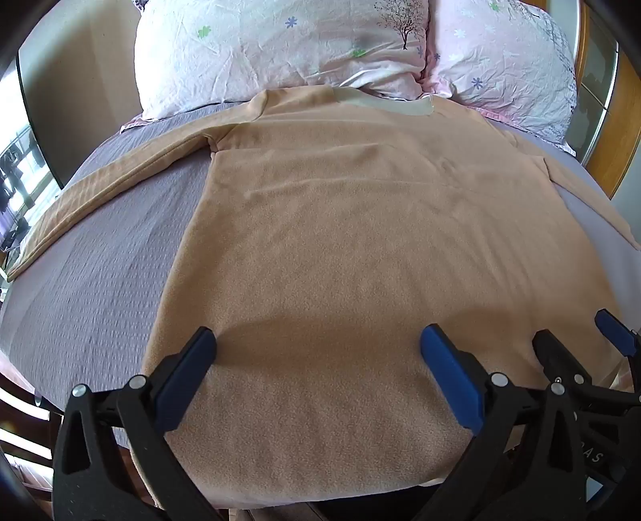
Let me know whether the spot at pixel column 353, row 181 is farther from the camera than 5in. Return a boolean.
true

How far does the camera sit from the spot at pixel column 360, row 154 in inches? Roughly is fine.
8in

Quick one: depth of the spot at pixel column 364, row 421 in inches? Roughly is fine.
4in

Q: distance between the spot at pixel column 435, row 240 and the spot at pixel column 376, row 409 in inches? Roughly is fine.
4in

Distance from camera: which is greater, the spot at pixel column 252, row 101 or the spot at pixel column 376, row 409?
the spot at pixel column 252, row 101

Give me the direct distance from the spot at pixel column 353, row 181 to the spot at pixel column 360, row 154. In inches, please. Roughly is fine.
2in

